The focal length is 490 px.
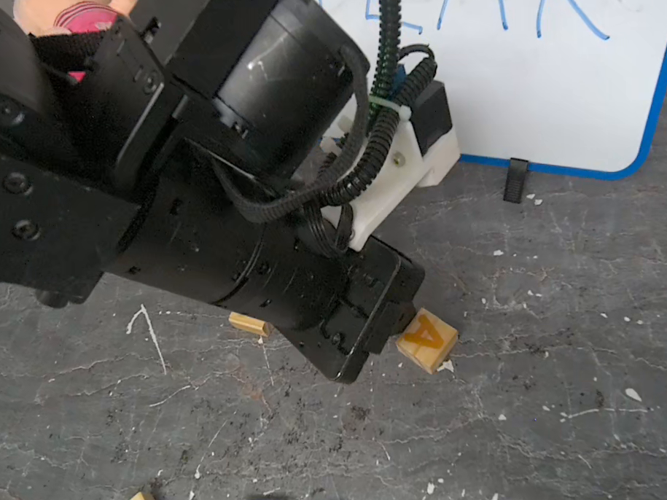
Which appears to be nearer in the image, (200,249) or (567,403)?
(200,249)

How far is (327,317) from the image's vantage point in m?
0.25

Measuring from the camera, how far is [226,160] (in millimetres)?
175

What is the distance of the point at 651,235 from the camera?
0.32 meters

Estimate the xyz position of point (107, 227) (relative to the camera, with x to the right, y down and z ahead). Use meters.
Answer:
(-0.067, -0.006, 0.153)

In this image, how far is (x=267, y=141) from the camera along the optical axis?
17.3cm

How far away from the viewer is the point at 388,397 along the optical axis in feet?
1.04

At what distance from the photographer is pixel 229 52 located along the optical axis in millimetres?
160

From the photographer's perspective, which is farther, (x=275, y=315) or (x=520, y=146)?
(x=520, y=146)

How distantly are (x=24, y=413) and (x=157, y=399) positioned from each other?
0.379 ft

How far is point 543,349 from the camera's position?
0.30 meters

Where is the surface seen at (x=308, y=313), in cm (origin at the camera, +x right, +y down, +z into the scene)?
(-1.1, 3.0, 23.8)

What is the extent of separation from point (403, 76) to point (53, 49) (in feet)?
0.48

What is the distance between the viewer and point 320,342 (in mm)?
244

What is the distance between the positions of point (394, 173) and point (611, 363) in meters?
0.18

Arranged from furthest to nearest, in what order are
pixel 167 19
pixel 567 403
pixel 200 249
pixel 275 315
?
1. pixel 567 403
2. pixel 275 315
3. pixel 200 249
4. pixel 167 19

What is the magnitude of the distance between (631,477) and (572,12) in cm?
26.2

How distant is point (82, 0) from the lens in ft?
2.04

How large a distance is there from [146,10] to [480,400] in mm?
257

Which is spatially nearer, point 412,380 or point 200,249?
point 200,249

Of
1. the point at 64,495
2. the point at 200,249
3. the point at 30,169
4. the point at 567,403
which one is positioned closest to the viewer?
the point at 30,169

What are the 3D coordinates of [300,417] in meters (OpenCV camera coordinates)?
(-0.021, 0.106, 0.327)

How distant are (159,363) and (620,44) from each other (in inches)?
14.97
